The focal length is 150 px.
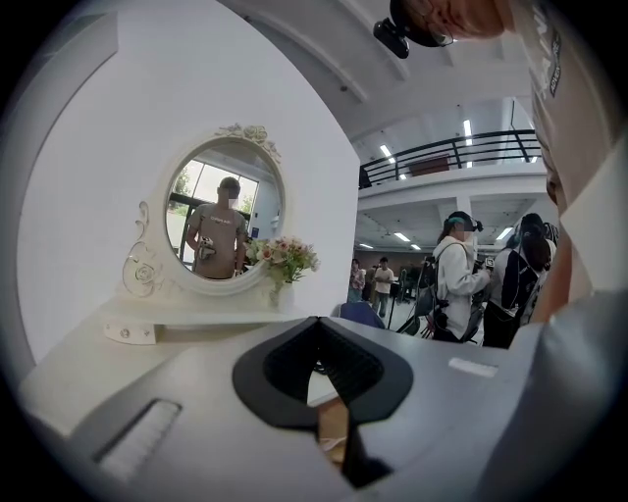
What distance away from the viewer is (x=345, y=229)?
3.397 ft

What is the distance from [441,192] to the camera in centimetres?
190.0

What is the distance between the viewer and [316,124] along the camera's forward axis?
2.579 ft

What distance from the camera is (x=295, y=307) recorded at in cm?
72.4

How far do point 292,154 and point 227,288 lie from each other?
26.54 inches

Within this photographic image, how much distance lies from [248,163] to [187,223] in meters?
0.347

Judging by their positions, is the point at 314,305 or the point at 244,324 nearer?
the point at 244,324

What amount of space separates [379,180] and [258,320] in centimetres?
346.9

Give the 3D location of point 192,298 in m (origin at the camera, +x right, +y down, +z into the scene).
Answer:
(-0.437, 0.178, 0.427)

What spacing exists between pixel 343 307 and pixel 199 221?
0.949m

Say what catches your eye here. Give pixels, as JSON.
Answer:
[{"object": "mirror", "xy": [224, 218]}]

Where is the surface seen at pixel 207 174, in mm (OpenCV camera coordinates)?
(-421, -290, 469)

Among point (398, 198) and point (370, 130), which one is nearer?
point (398, 198)

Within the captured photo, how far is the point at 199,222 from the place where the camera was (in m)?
0.472

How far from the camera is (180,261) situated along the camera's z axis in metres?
0.415

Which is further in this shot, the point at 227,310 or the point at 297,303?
the point at 297,303

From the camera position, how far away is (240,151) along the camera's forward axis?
52.8 centimetres

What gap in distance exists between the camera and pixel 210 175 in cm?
47.8
